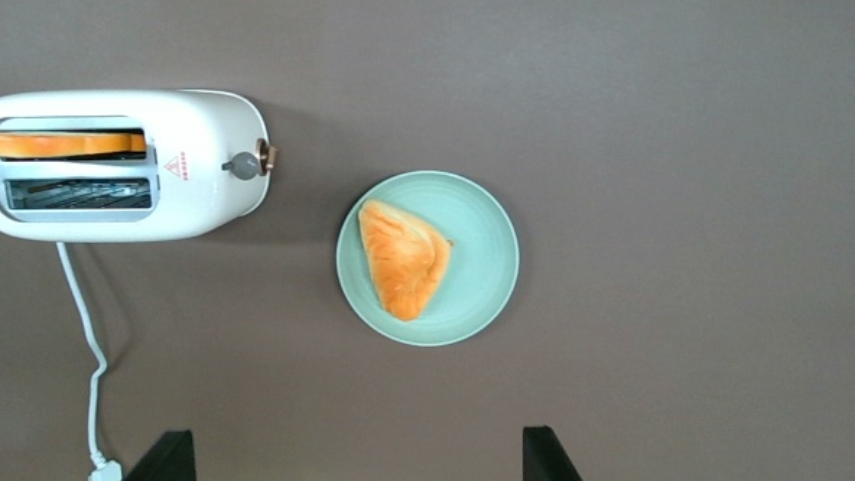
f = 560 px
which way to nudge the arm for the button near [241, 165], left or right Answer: Left
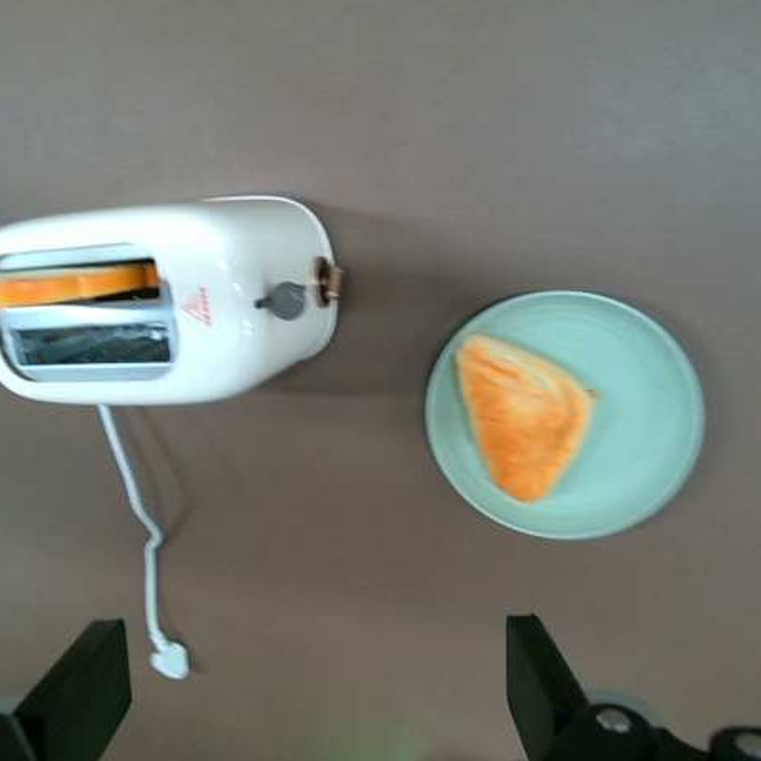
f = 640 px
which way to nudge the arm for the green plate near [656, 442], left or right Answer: Right
